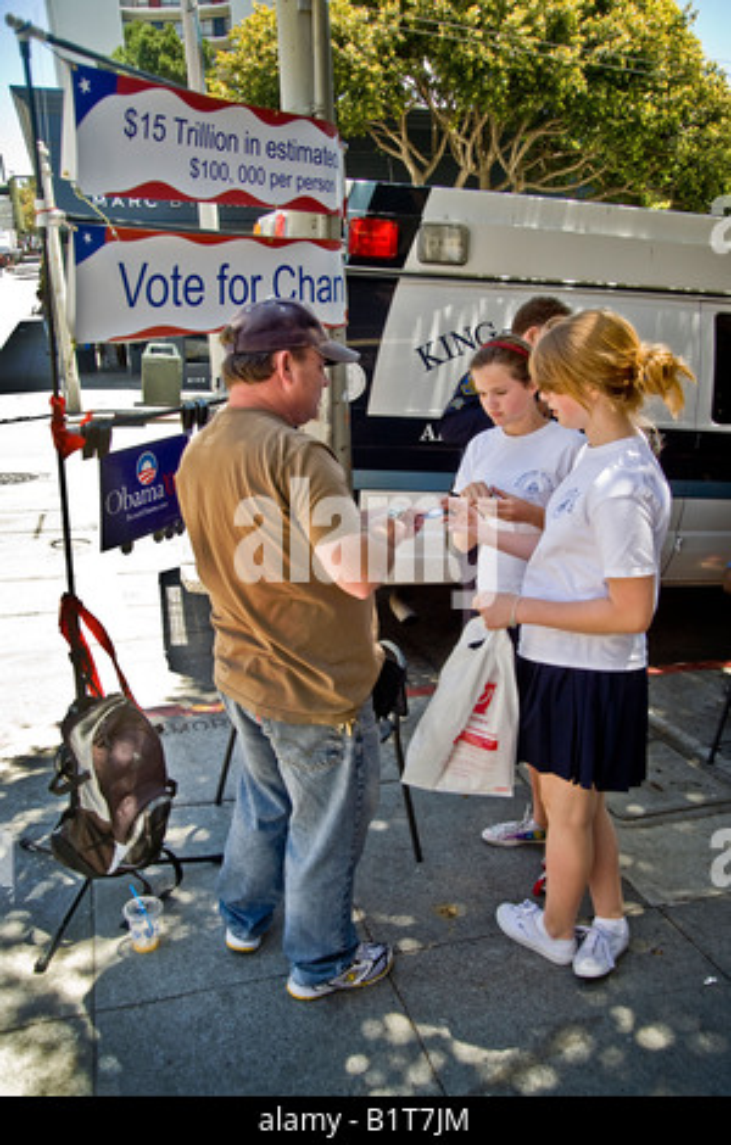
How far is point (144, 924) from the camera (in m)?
2.646
